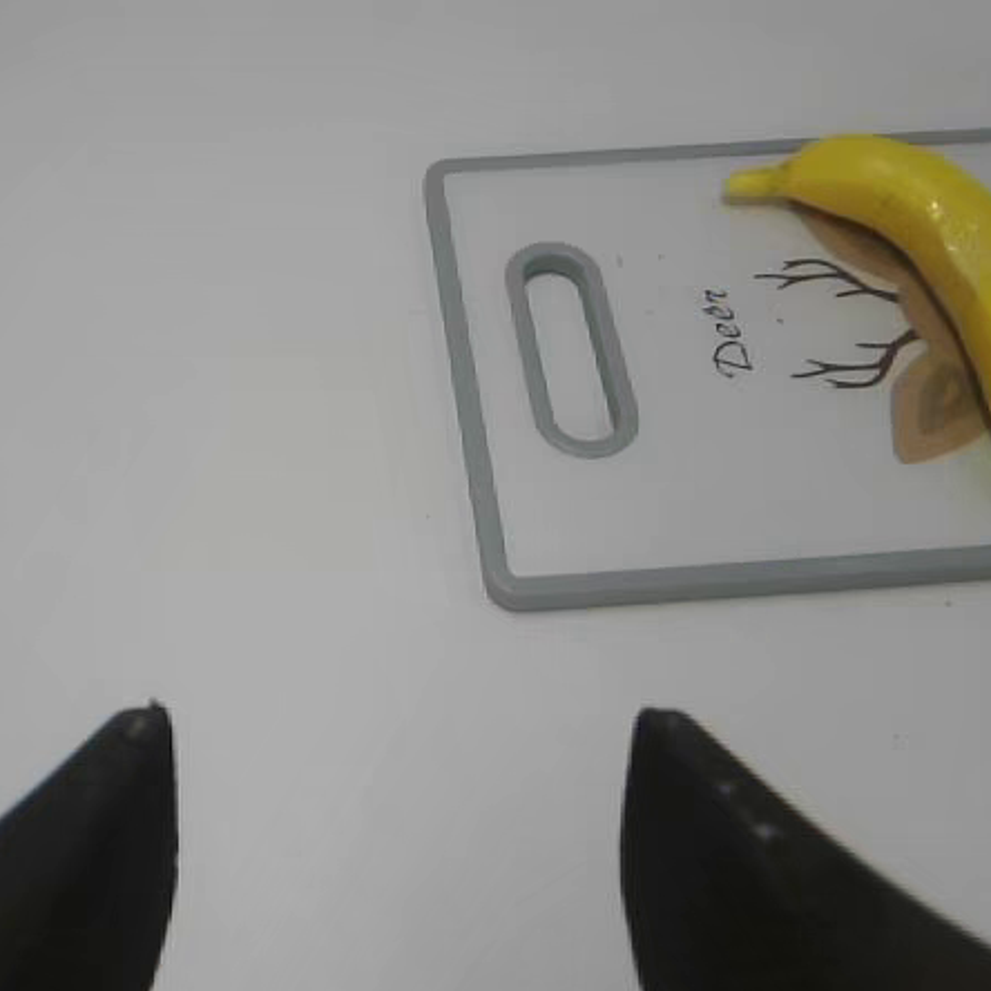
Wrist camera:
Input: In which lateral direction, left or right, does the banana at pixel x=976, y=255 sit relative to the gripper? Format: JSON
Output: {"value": "right"}
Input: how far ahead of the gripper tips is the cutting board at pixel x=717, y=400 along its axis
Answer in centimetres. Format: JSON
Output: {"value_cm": 31.2}
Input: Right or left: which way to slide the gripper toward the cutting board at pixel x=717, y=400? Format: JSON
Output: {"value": "right"}
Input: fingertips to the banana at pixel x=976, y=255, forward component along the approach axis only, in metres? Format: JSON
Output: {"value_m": 0.331}
